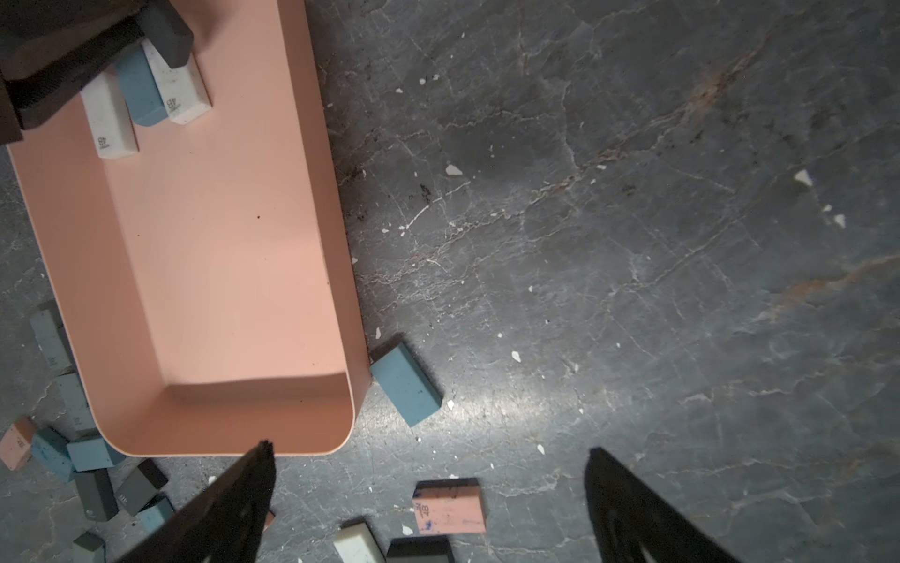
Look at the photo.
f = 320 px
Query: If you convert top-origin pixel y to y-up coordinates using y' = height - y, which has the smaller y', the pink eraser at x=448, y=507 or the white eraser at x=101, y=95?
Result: The pink eraser.
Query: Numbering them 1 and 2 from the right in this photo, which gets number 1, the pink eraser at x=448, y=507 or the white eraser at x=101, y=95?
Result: The pink eraser.
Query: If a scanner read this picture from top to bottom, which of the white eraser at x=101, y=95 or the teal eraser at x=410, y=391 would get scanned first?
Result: The white eraser.
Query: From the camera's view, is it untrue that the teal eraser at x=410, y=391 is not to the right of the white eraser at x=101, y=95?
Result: Yes.
